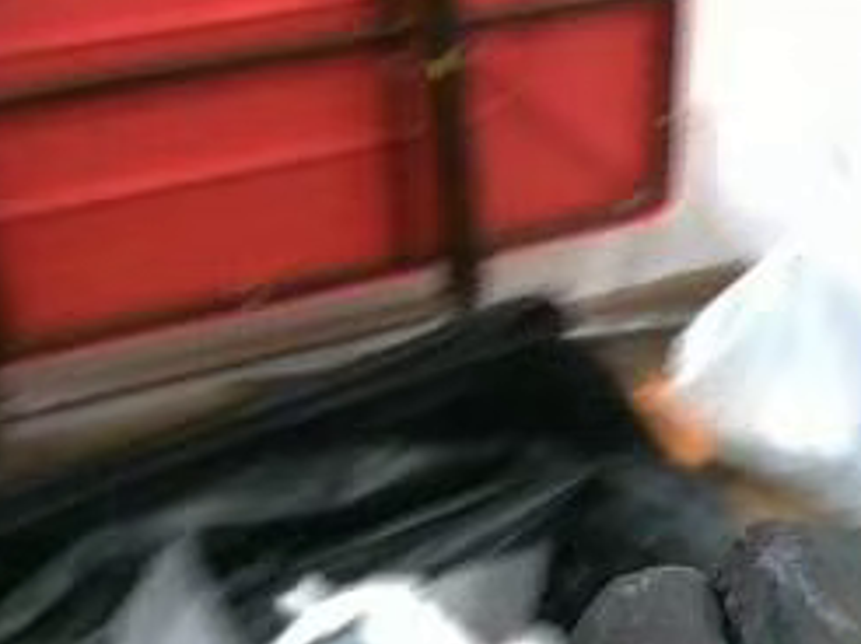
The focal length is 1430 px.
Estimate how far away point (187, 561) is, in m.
0.852
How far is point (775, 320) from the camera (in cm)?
127.5
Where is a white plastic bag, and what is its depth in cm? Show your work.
Pixel: (810, 365)
Edge pixels: (787, 140), (823, 502)
Apparent size = √((823 − 787)² + (502 − 140)²) = 364 px
Actual size ≈ 33.0 cm
Depth = focal length × actual size ÷ apparent size = 1430 × 33.0 ÷ 364 = 129.6 cm
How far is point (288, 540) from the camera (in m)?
0.914
